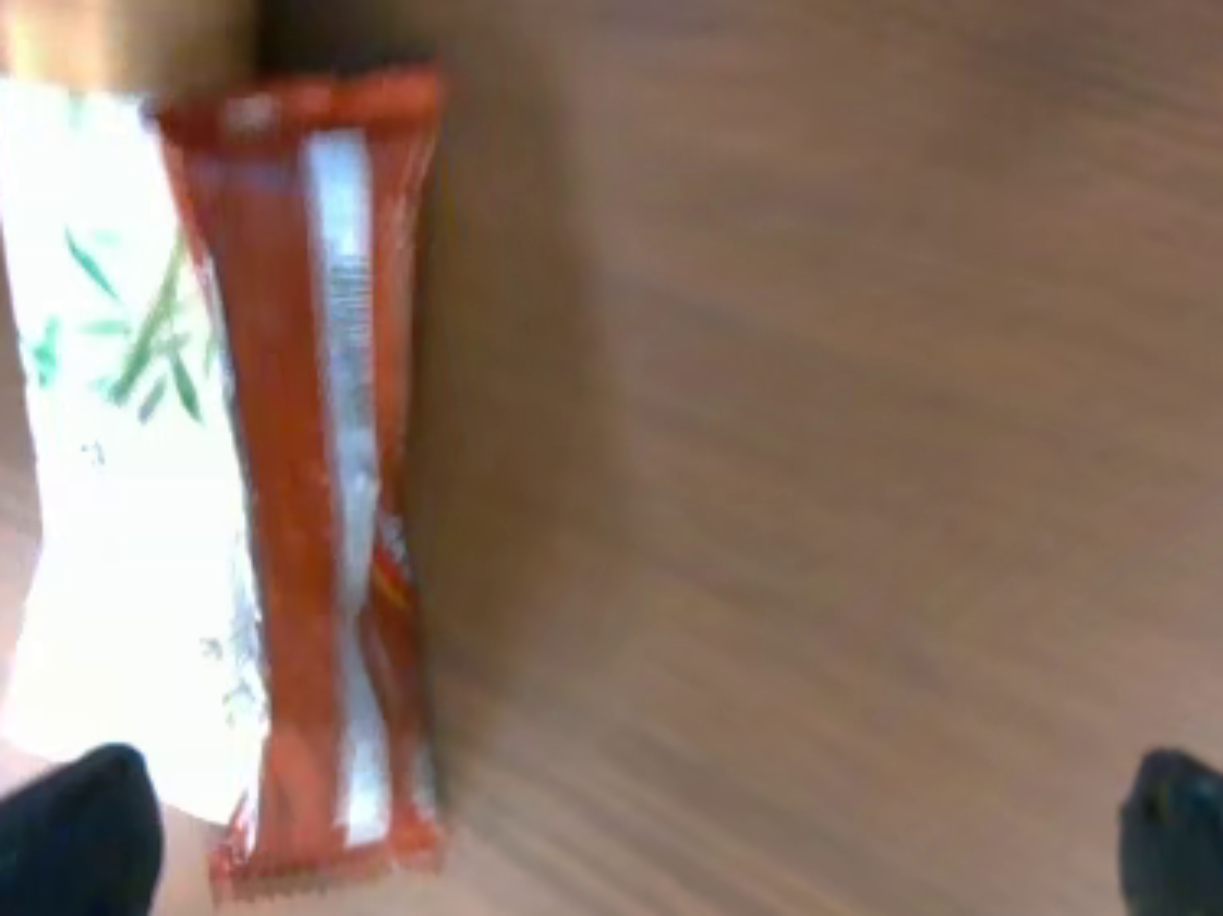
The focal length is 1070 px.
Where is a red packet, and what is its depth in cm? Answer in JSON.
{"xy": [299, 155], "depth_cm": 19.8}
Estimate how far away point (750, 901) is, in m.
0.213
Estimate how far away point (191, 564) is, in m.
0.238
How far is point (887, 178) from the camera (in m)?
0.171
